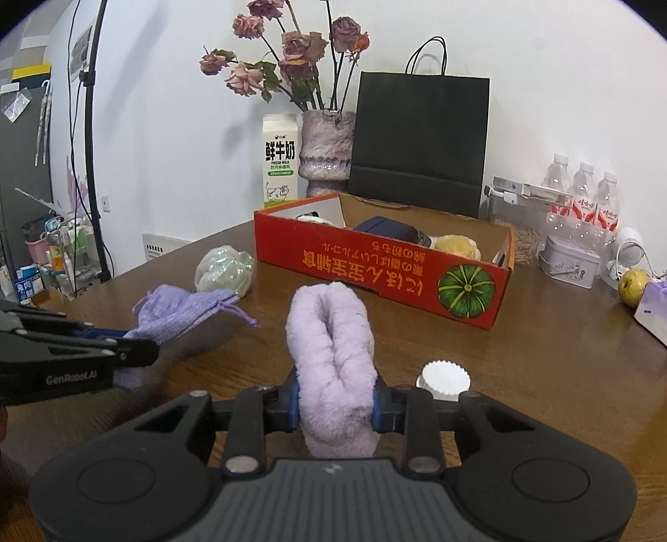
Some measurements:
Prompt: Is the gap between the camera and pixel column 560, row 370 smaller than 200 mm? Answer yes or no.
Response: No.

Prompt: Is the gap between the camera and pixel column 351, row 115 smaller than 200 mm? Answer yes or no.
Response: No.

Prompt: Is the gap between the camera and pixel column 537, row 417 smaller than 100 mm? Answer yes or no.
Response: No.

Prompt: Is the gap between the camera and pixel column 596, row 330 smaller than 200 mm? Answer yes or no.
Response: No.

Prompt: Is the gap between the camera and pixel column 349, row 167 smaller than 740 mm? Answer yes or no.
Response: Yes.

